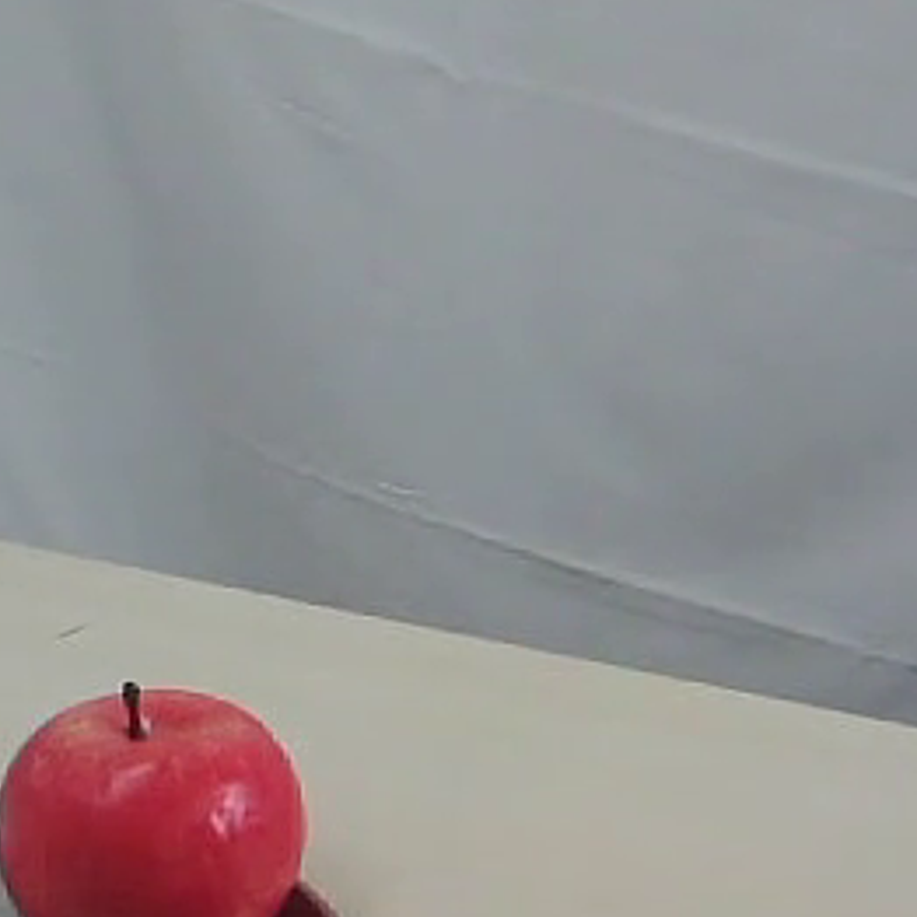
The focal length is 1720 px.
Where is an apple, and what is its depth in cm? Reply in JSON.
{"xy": [148, 803], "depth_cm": 46.1}
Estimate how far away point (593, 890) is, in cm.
56.8
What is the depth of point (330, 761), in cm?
63.2
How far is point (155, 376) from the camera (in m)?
1.088
